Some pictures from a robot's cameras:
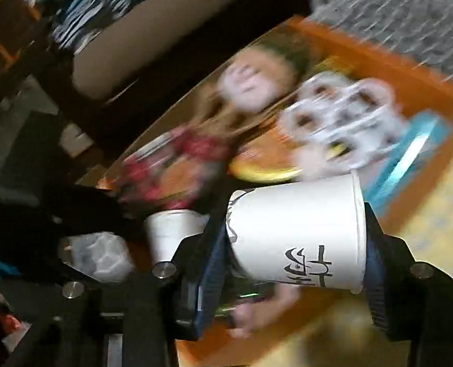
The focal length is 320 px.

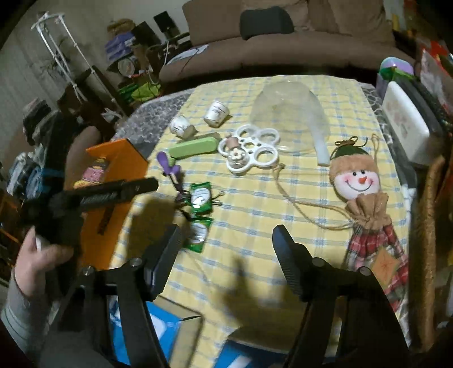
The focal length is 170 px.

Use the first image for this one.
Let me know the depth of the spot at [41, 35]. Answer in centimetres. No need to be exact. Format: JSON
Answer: {"answer_cm": 75}
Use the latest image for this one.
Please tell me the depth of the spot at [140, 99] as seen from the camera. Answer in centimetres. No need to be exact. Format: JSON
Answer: {"answer_cm": 131}
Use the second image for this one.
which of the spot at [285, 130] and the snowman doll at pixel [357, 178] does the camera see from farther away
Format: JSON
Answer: {"answer": "spot at [285, 130]"}
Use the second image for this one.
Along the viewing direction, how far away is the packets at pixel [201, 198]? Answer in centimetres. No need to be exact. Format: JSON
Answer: {"answer_cm": 27}
